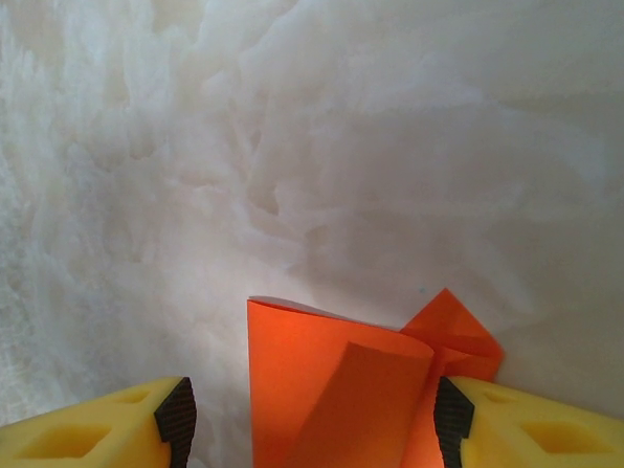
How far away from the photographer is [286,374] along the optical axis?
12.5 centimetres

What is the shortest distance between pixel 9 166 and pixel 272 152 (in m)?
0.251

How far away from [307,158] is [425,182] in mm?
35

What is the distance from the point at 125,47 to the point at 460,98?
0.140 m

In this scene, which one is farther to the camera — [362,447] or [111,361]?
[111,361]

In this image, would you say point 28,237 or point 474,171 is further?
point 28,237

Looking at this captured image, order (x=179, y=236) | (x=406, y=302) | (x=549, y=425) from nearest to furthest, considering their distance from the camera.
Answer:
(x=549, y=425), (x=406, y=302), (x=179, y=236)

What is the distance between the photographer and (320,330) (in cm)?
11.3

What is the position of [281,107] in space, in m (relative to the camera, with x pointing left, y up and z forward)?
(0.009, 0.035, 0.115)

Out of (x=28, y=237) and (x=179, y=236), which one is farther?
(x=28, y=237)

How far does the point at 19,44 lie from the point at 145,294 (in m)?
0.177

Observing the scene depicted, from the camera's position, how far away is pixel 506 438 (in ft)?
0.208

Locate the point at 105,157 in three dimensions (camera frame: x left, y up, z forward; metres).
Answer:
(0.094, 0.035, 0.187)

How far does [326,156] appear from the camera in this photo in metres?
0.107

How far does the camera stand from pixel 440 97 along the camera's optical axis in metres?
0.087

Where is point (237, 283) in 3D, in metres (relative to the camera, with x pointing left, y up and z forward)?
(0.025, -0.016, 0.137)

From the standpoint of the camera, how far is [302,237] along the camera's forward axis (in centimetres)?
11.6

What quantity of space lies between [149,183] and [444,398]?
0.438 feet

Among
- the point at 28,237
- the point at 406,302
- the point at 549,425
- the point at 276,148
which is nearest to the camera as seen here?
the point at 549,425

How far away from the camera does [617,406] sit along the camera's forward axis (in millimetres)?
72

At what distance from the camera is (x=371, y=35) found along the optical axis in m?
0.095

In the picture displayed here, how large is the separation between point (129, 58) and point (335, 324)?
0.134 meters

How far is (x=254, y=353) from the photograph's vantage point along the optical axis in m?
0.134
